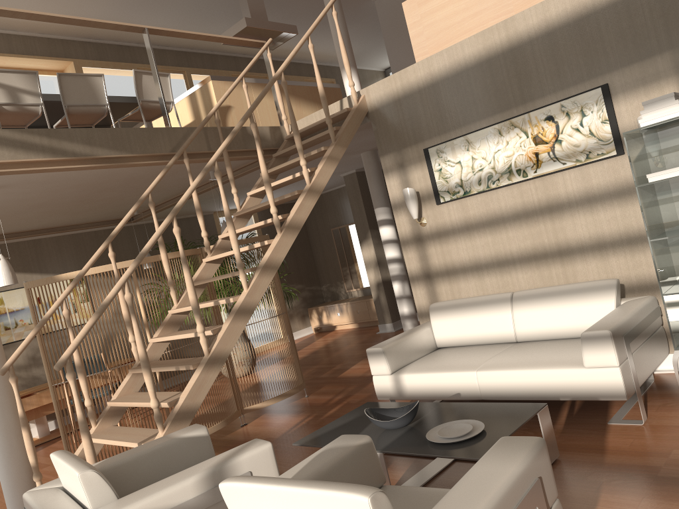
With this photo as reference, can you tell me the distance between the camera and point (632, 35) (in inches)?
150

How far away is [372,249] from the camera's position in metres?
8.52

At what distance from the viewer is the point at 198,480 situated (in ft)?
7.81

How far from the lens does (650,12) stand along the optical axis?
12.2 ft

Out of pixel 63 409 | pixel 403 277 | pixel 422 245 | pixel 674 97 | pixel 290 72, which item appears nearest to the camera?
pixel 674 97

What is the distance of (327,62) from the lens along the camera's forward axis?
1198 cm

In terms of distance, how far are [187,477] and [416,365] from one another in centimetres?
218

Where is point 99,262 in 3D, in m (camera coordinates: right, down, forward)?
(-3.25, 0.10, 7.98)

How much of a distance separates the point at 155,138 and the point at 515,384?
3439 mm

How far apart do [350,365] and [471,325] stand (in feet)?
8.73

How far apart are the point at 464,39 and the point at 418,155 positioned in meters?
0.99

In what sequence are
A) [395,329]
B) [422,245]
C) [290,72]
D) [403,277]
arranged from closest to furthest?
[422,245] → [403,277] → [395,329] → [290,72]

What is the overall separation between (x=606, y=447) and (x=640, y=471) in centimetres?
34

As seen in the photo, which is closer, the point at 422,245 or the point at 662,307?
the point at 662,307

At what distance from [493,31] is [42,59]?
625 centimetres

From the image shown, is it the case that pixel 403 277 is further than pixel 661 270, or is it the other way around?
pixel 403 277

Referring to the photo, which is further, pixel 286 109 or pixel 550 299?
pixel 286 109

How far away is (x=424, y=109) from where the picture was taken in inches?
194

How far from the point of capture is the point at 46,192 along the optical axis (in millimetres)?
5400

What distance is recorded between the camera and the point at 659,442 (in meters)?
2.98

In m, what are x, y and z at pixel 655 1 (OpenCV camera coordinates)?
(1.99, -1.59, 3.70)

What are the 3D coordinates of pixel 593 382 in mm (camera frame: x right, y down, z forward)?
(1394, 701, 3231)

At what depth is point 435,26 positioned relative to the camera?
16.3ft
